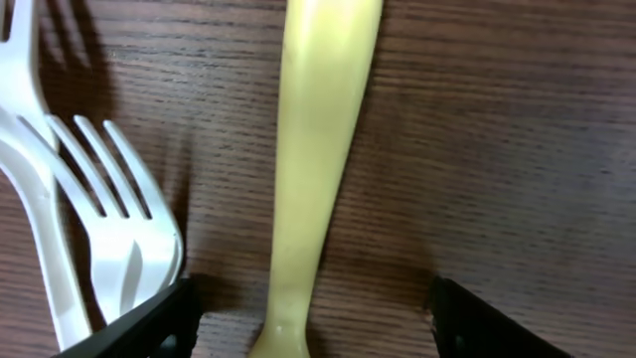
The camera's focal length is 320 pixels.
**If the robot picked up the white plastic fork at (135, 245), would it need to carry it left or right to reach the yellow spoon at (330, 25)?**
right

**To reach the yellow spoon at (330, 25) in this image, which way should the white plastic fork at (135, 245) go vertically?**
up

